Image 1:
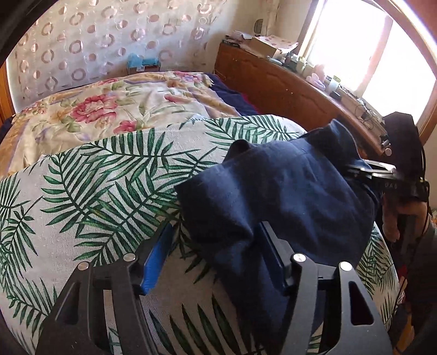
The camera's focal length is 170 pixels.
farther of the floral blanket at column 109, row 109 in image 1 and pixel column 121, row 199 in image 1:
floral blanket at column 109, row 109 in image 1
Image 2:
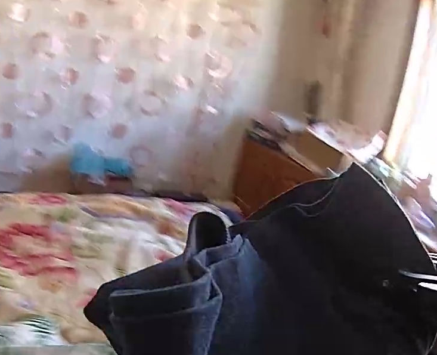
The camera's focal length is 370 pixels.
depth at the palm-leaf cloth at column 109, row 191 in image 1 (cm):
12.3
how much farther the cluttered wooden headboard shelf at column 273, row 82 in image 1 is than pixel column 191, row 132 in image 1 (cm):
93.5
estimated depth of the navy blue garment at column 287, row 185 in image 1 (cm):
12.8
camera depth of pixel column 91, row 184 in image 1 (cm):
12.3
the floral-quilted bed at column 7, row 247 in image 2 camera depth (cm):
84.3
